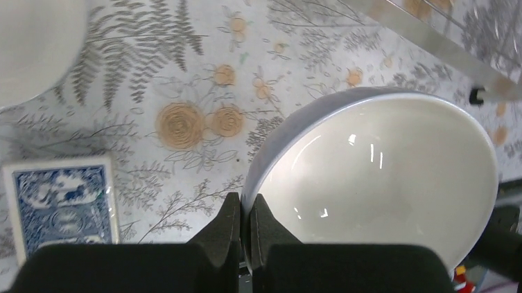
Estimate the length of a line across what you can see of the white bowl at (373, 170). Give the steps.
Actual size ≈ 11.0 cm
Edges: (257, 153), (497, 189)
Size in pixels = √((497 - 257)² + (189 - 153)²) = 243 px
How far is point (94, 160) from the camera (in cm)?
21.1
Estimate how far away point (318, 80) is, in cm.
29.0
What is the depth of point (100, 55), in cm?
21.7
